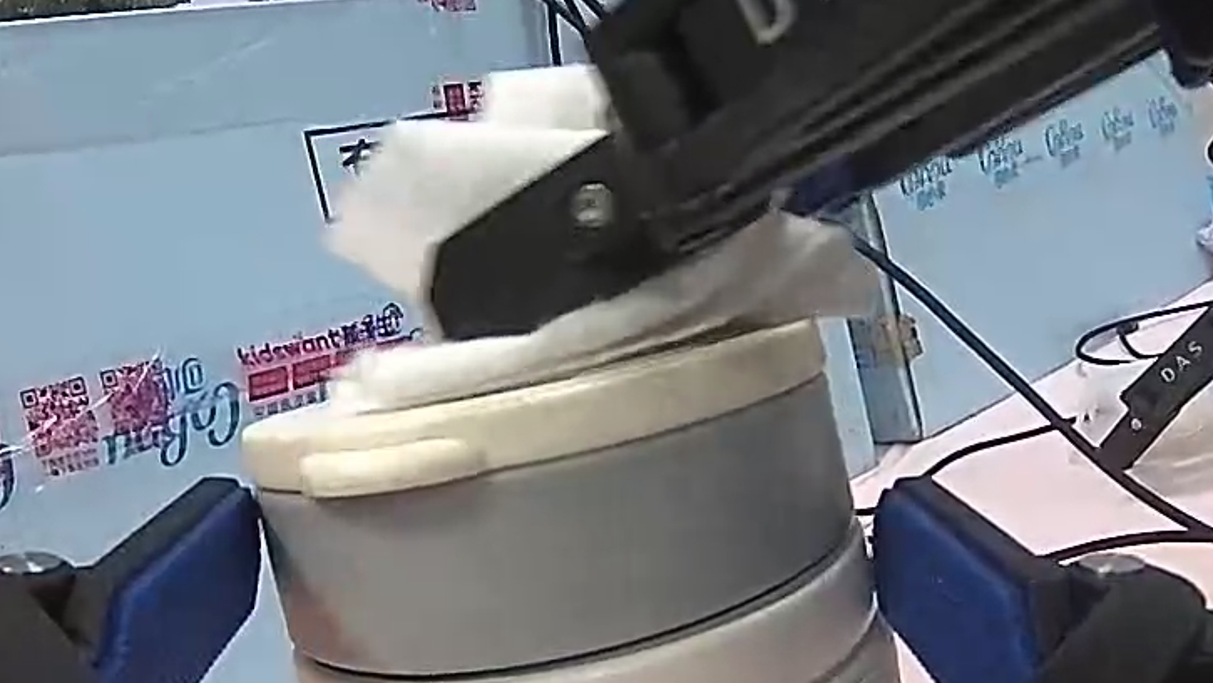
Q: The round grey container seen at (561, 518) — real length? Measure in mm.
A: Estimated 68 mm.
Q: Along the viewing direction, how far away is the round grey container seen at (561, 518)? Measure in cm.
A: 12.9 cm from the camera.
